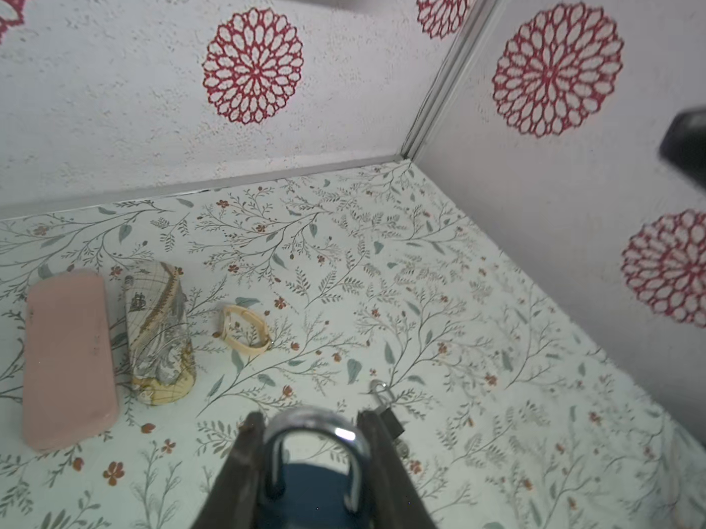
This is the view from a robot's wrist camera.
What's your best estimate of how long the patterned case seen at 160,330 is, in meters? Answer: 0.156 m.
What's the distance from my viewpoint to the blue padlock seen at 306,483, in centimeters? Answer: 7.2 cm.
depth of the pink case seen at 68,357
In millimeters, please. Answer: 321 mm.
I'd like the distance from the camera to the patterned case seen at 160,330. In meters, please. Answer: 0.356 m.
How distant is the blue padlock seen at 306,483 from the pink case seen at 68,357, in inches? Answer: 13.6 in.
